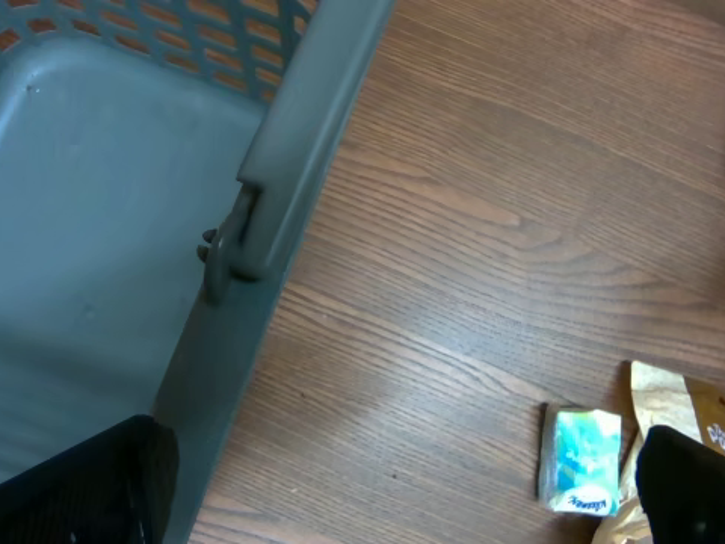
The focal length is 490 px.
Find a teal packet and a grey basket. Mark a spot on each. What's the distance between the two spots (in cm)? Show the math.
Teal packet: pixel (579, 432), depth ≈ 35.5 cm
Grey basket: pixel (103, 105), depth ≈ 34.8 cm
Offset in the image plane ≈ 41.6 cm
Depth offset = 35.5 − 34.8 = 0.7 cm
Total distance = √(offset in the image plane² + depth offset²) = √(41.6² + 0.7²) = 41.6 cm
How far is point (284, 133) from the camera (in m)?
0.107
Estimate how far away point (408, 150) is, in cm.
40.2
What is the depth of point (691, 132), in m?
0.435
